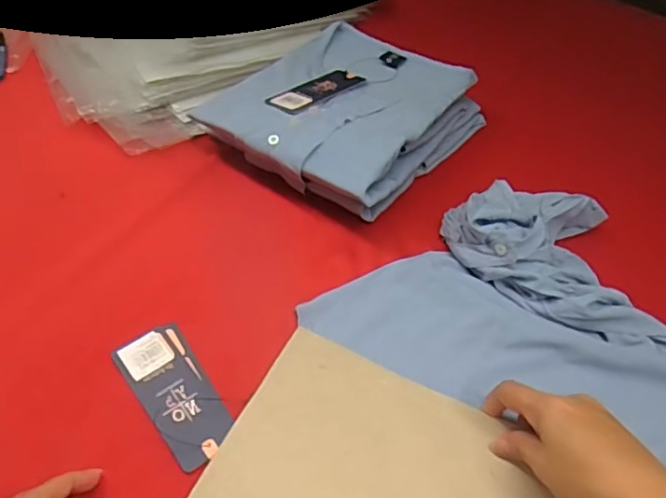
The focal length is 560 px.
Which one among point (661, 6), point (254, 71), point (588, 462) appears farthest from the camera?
point (661, 6)

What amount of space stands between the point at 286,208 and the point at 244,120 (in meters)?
0.097

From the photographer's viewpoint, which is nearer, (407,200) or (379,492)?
(379,492)

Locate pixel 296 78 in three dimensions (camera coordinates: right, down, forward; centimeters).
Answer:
(-4.1, -18.9, 62.0)

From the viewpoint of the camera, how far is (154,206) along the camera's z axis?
55.9 centimetres

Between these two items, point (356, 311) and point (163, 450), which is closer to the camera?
point (163, 450)

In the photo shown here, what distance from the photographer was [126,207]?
0.554 m

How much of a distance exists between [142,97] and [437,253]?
14.66 inches

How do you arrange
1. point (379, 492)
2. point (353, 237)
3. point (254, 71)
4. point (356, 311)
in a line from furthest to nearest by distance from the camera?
point (254, 71), point (353, 237), point (356, 311), point (379, 492)

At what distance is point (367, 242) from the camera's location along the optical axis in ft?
1.777

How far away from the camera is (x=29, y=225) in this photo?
52.5 cm

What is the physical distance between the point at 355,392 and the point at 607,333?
0.232m

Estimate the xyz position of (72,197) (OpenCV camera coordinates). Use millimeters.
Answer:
(-260, -52, 556)

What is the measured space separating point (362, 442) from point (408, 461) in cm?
3.5

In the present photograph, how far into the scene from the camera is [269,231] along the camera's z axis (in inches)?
21.53

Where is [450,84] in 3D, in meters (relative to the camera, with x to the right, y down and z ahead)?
(0.132, -0.185, 0.626)

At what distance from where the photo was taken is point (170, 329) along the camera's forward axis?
460 mm

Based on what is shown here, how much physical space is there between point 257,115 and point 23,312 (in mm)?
280

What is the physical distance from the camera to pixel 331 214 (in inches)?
21.95

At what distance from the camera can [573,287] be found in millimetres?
481

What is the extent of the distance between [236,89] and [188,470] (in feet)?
1.279

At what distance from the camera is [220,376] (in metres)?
0.438

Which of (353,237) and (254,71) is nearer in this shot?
(353,237)
